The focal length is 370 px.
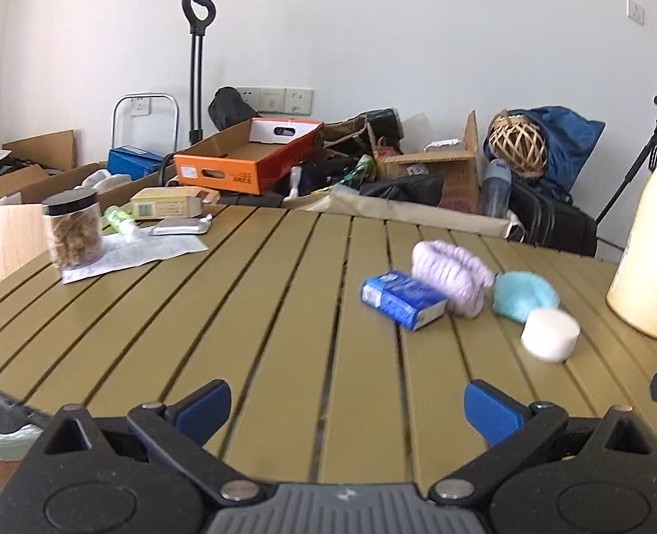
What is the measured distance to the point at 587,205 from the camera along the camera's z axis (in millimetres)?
1111

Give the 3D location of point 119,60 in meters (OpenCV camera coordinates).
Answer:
(-0.802, -0.797, 1.071)

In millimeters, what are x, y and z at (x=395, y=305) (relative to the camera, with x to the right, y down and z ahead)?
(65, 37, 354)

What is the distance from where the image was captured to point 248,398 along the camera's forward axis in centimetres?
25.3

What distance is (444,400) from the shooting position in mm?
264

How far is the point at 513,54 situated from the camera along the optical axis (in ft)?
3.173

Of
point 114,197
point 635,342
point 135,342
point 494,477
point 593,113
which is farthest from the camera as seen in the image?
point 593,113

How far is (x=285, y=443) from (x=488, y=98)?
1.204 metres

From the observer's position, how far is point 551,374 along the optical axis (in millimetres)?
295

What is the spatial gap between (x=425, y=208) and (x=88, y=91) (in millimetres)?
1373

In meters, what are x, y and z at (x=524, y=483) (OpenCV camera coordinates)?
(0.036, 0.039, 0.052)

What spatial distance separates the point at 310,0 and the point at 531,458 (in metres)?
1.300

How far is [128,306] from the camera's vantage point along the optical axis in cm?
34.9

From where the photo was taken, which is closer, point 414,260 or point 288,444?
point 288,444

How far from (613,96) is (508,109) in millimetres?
468

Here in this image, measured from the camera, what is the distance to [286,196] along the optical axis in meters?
0.785

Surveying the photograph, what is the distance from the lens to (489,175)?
0.802m

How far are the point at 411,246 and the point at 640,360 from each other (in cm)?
37.6

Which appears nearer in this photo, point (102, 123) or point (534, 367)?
point (534, 367)

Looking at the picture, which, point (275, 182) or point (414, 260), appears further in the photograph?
point (275, 182)

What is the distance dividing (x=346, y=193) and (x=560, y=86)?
3.114 ft

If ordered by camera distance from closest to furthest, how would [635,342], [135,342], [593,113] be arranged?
[135,342]
[635,342]
[593,113]

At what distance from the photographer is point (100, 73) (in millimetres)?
1088
